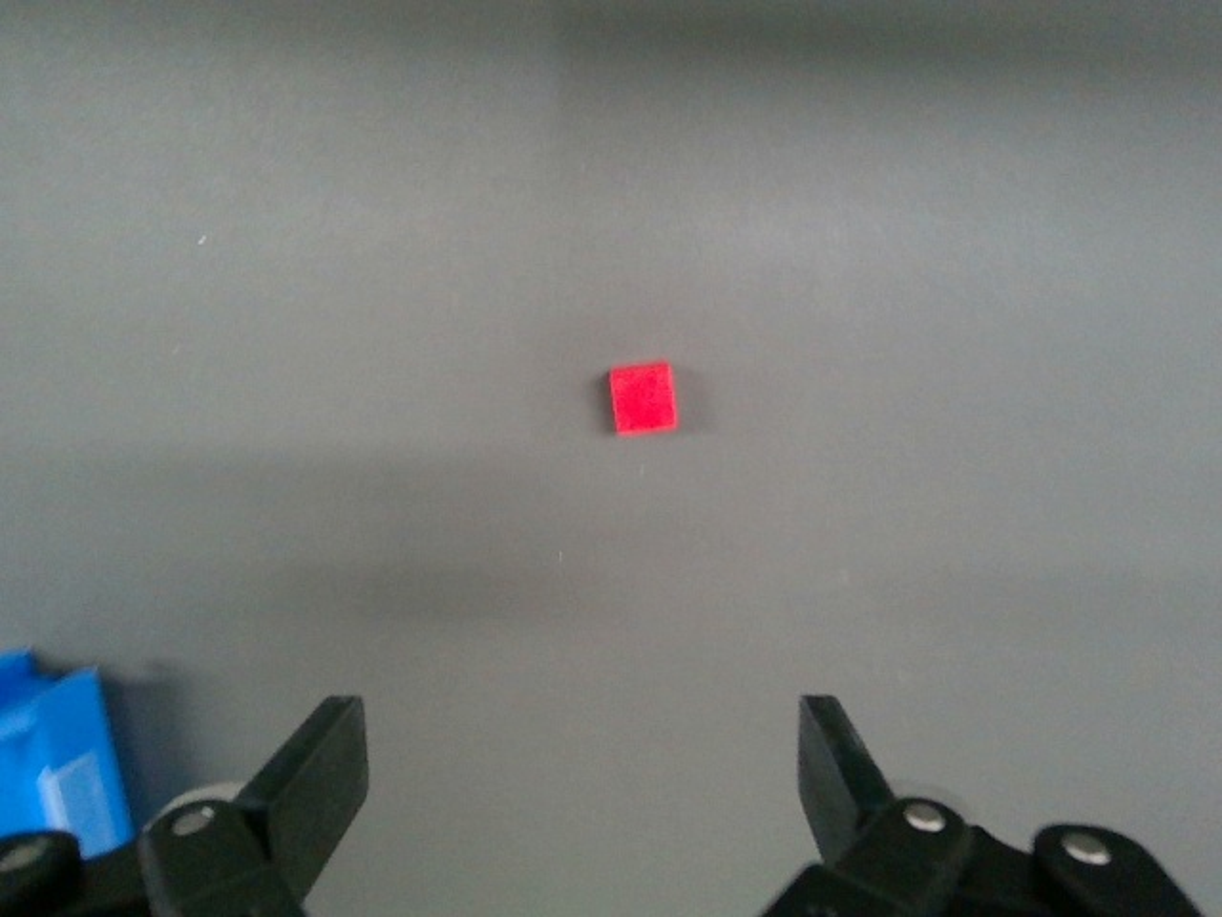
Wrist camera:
Q: Quick one: is the red cube at pixel (642, 390) under 6 centimeters wide? Return a boolean.
A: true
Q: What distance is the red cube at pixel (642, 390) from the camera at in cm?
A: ~43.9 centimeters
